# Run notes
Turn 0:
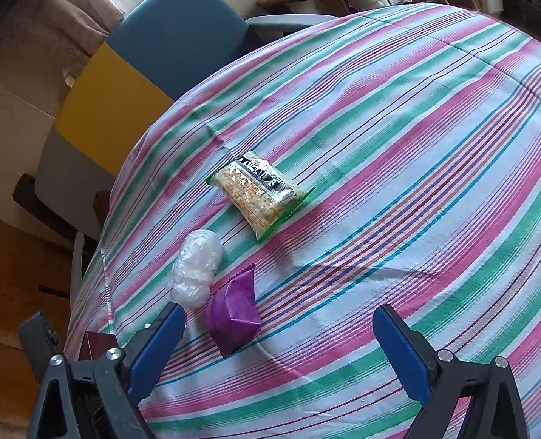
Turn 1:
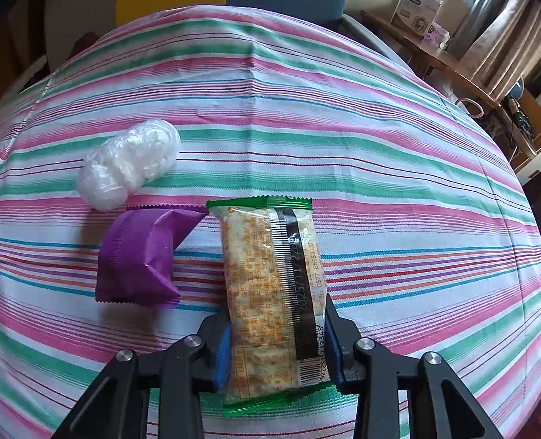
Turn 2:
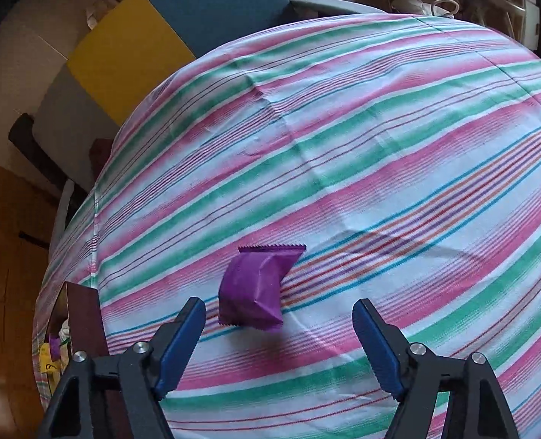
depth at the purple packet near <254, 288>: 5.1 inches
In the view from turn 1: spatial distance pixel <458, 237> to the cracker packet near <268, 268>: 7.3 inches
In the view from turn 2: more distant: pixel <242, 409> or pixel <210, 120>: pixel <210, 120>
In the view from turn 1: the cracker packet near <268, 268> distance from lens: 4.1 inches
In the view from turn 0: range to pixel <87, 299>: 16.5 inches
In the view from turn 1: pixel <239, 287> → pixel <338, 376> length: 2.2 inches
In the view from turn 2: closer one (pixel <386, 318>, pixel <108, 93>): pixel <386, 318>
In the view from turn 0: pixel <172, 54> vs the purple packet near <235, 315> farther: pixel <172, 54>
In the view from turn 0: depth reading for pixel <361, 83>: 8.3 inches
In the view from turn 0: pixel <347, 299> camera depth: 5.7 inches
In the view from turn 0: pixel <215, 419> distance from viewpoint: 5.9 inches
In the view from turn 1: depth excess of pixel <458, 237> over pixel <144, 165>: 1.5 inches
